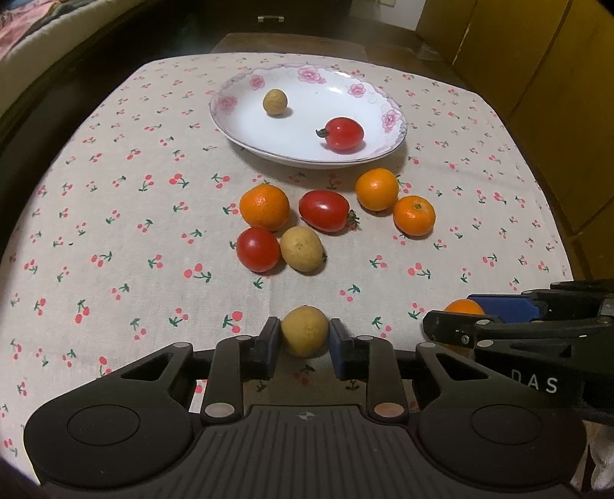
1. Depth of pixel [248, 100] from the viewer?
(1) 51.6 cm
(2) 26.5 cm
2
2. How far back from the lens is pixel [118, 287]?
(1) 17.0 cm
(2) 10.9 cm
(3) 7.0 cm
1
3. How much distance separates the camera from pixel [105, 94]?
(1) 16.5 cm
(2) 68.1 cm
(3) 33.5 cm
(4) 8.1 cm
3
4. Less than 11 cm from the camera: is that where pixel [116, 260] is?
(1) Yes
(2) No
2
